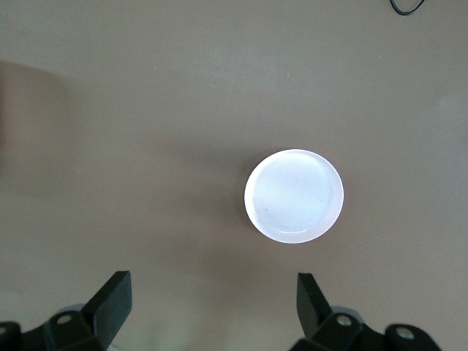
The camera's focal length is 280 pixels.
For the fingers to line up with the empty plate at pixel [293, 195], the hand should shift twelve centimetres right.
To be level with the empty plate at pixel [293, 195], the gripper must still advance thirty-eight centimetres.
